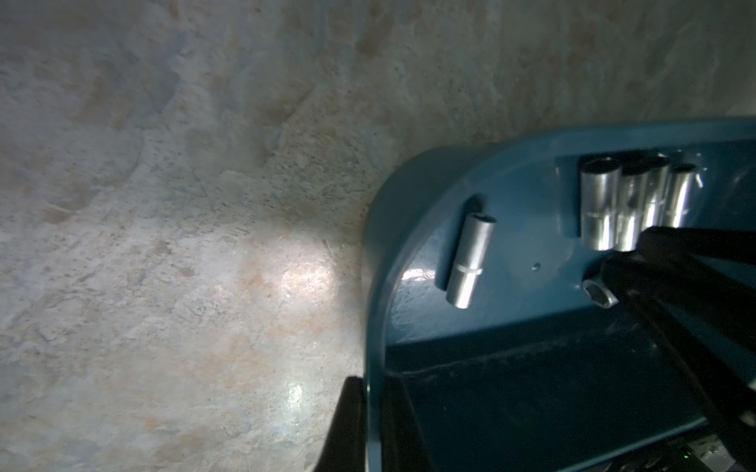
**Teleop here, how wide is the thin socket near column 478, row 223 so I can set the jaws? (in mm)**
Approximately 15 mm.

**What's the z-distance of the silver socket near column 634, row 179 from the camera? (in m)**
Approximately 0.140 m.

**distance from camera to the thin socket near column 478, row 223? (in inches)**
Approximately 5.2 in.

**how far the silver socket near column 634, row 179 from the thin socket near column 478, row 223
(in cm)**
Approximately 8.8 cm.

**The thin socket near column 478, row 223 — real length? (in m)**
Approximately 0.051 m.

